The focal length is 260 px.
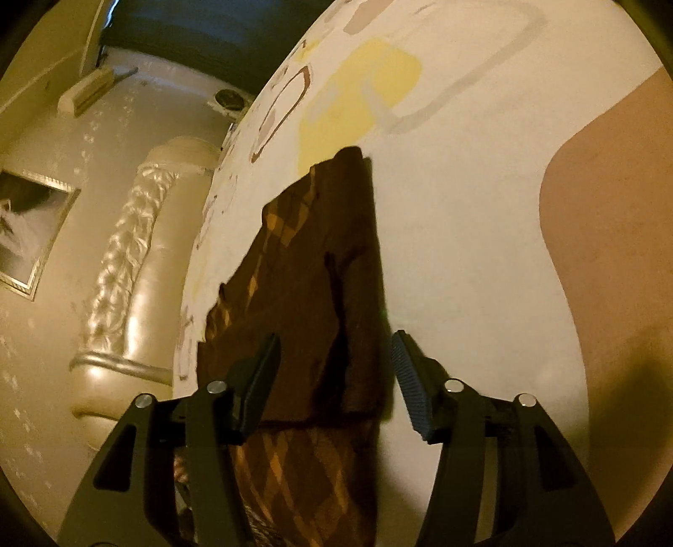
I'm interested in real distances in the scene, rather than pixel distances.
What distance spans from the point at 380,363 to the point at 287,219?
172 millimetres

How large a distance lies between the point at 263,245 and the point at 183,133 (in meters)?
2.30

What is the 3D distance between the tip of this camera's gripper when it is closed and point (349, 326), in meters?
0.01

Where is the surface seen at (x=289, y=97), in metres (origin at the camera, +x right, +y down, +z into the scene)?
(-0.108, -0.398, 0.487)

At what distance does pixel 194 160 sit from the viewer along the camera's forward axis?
148.0cm

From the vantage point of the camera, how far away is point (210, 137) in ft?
6.16

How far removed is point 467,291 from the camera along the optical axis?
9.8 centimetres

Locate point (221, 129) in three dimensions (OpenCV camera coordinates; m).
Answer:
(-1.090, -1.347, 2.003)

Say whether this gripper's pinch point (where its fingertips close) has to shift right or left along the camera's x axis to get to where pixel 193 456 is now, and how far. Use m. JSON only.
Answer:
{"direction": "left", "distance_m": 0.036}

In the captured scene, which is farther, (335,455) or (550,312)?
(335,455)

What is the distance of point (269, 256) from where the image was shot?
0.870 feet

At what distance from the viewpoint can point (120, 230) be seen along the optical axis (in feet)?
3.62

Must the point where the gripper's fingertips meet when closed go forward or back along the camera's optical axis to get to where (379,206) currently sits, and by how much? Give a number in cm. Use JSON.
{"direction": "forward", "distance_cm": 2.6}

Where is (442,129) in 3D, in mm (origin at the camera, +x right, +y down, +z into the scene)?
(62, -83, 125)

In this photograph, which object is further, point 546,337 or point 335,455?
point 335,455

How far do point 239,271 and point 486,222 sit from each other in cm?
32.1

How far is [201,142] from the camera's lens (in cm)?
162.7

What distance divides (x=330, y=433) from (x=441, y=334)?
8.6cm

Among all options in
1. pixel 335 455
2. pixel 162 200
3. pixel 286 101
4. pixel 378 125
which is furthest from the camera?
pixel 162 200

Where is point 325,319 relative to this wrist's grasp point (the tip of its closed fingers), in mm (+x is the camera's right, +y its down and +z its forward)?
(-7, -9, 14)

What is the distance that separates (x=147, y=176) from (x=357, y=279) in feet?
6.15

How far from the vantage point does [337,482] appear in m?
0.11

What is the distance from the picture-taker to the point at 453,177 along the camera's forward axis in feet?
0.38

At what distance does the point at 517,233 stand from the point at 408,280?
0.06 metres

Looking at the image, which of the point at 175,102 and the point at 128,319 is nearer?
the point at 128,319

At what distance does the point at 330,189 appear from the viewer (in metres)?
0.18

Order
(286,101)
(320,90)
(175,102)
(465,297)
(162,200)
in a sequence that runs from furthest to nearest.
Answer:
(175,102), (162,200), (286,101), (320,90), (465,297)
